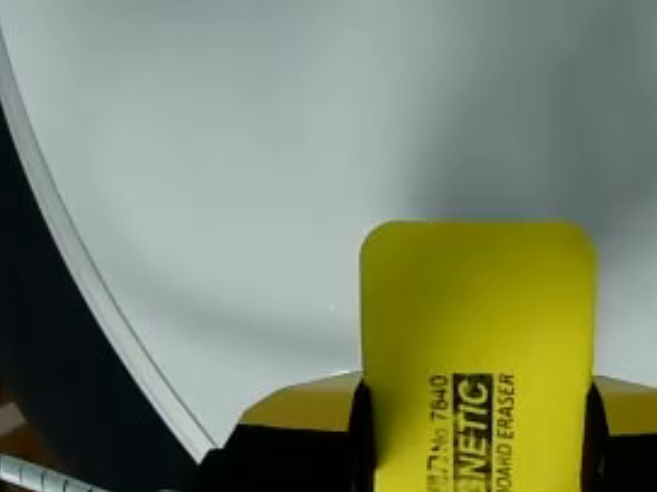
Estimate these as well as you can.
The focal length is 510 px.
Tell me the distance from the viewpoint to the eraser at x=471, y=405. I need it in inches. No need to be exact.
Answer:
About 4 inches.
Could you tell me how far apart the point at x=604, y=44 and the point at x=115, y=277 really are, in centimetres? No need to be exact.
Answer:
About 23 centimetres.
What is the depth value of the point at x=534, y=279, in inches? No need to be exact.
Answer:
About 4 inches.
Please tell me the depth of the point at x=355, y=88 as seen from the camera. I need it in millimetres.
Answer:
About 182 millimetres.
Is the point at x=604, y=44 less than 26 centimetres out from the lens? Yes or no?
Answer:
Yes.
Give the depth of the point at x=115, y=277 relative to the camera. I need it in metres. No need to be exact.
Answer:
About 0.23 metres.
